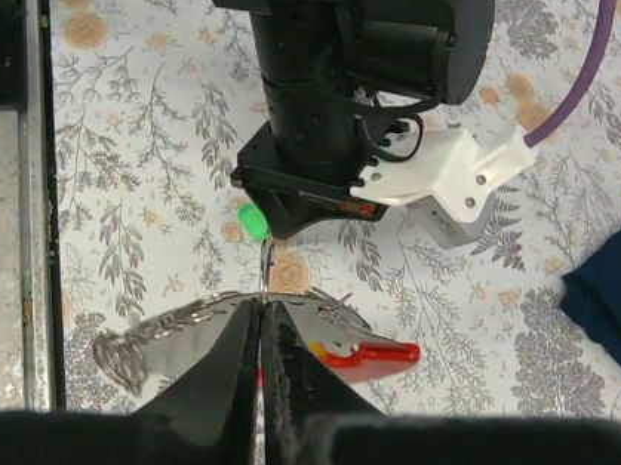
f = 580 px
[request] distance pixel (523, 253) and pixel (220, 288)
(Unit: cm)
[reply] 28.3 cm
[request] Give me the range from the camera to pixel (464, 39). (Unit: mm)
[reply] It's 254 mm away.
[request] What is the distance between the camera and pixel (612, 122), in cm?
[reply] Around 63.1 cm.
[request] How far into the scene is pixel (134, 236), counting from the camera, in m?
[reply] Approximately 0.467 m.
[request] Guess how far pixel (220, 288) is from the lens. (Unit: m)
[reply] Its depth is about 0.470 m.
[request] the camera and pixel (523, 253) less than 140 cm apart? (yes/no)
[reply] yes
